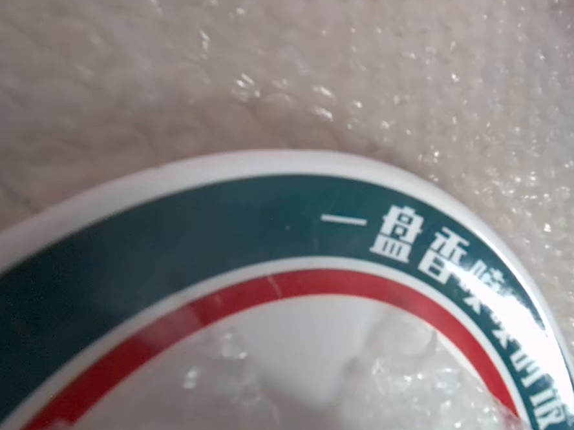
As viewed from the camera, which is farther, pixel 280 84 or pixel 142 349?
pixel 280 84

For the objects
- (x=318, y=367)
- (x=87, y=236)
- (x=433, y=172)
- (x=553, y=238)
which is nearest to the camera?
(x=87, y=236)

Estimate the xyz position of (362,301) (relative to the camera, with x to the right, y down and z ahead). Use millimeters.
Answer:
(18, 19, 98)

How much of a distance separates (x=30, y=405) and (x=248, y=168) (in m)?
0.049

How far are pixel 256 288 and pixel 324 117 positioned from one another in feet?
0.135

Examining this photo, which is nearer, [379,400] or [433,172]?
[379,400]

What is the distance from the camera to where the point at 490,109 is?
13.1cm

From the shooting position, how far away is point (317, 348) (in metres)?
0.093

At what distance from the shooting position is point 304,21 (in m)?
0.105

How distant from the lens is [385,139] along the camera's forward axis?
11.1cm

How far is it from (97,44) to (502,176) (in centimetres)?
11.1

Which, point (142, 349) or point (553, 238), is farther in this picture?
point (553, 238)

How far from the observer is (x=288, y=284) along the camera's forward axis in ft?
0.297

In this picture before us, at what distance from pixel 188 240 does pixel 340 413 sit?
4.9 centimetres

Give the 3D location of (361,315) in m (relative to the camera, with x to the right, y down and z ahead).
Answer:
(0.017, 0.022, 0.098)

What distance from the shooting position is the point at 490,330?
11.0 cm

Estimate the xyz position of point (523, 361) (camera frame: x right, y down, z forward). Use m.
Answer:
(0.069, 0.040, 0.113)

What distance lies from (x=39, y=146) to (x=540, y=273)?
138mm

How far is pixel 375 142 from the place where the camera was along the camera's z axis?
0.110 meters

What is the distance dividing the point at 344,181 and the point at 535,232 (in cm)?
8.4

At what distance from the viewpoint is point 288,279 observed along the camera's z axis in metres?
0.090

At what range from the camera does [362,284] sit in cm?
9.8

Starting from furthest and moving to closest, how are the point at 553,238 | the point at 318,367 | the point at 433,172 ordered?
the point at 553,238, the point at 433,172, the point at 318,367
